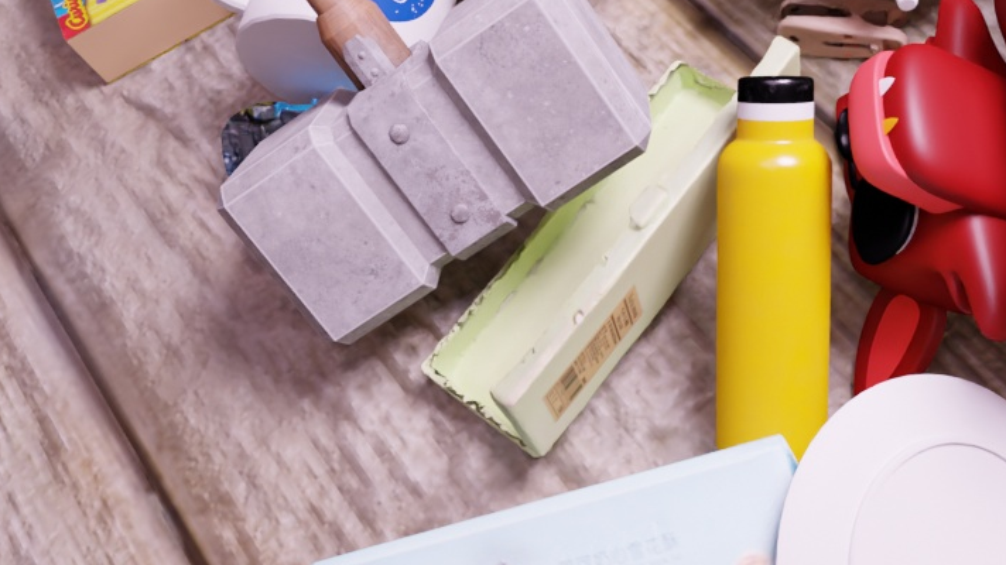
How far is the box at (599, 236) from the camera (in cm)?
54.2
